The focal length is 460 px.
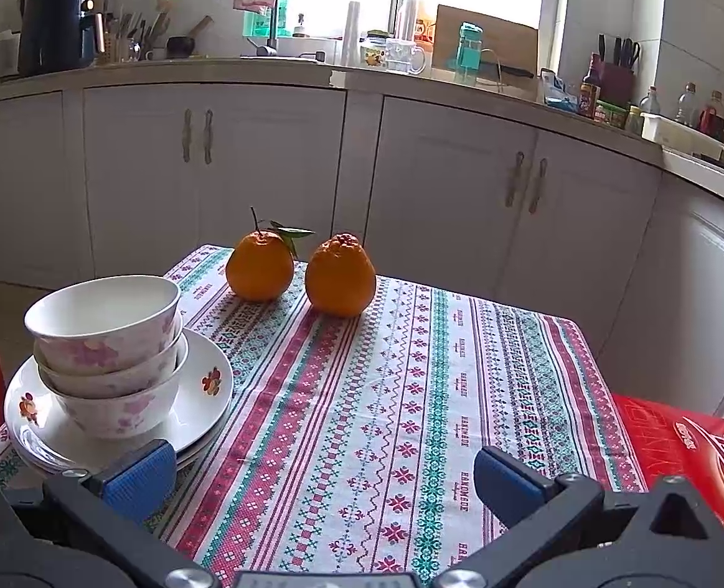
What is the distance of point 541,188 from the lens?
43.00 inches

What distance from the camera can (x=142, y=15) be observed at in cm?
134.3

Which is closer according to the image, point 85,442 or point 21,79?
point 85,442

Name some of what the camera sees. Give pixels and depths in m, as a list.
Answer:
- patterned tablecloth (405, 411): 0.405 m

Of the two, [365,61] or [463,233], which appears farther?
[365,61]

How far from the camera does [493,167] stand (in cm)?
108.6

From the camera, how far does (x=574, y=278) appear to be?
1.182m

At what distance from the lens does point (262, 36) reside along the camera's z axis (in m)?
1.381

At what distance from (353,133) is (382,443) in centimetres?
88.2

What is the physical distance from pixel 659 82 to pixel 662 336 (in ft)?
2.606

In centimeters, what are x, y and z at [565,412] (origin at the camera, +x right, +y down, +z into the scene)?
(21.1, 11.6, 43.5)

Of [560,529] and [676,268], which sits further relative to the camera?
[676,268]

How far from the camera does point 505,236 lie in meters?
1.159

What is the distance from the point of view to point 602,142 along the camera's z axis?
98.9 cm

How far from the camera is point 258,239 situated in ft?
1.687

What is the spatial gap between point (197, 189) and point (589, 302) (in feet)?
3.675

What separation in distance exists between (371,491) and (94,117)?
125.1cm

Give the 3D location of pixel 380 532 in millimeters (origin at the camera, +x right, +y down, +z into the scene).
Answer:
(14, 160, 284)
